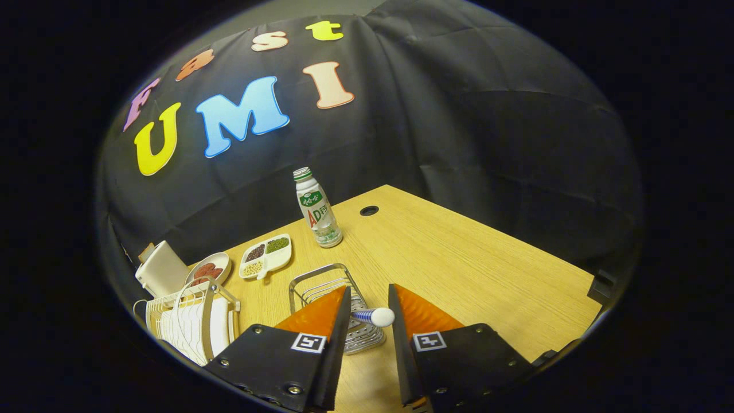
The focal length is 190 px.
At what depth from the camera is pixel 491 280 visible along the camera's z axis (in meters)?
0.199

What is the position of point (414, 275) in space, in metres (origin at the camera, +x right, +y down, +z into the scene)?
(0.063, 0.105, 0.262)

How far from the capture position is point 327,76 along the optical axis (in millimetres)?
587

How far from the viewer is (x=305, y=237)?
470mm

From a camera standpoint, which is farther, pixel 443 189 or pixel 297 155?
pixel 443 189

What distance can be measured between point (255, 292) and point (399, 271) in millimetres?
297

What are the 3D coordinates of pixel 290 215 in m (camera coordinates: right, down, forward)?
(-0.326, 0.006, 0.701)

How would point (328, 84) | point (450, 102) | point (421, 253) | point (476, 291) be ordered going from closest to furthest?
point (476, 291) < point (421, 253) < point (450, 102) < point (328, 84)

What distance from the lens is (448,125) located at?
598mm

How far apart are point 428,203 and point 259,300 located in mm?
466

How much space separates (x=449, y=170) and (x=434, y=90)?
38.7cm

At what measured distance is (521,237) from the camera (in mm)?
519

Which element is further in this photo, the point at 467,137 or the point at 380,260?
the point at 467,137

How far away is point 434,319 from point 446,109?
2.477 ft

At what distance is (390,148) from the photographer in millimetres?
813

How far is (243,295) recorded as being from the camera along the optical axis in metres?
0.297

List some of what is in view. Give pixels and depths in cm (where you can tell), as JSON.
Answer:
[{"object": "wooden table", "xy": [459, 258], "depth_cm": 26.4}, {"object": "spoon", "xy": [373, 316]}, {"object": "white box", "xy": [160, 268]}, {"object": "white dish rack", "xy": [192, 318]}, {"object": "wire basket", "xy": [330, 287]}, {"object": "drink bottle", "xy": [316, 209], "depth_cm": 35.1}]

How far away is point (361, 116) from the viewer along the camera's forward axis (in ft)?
2.347
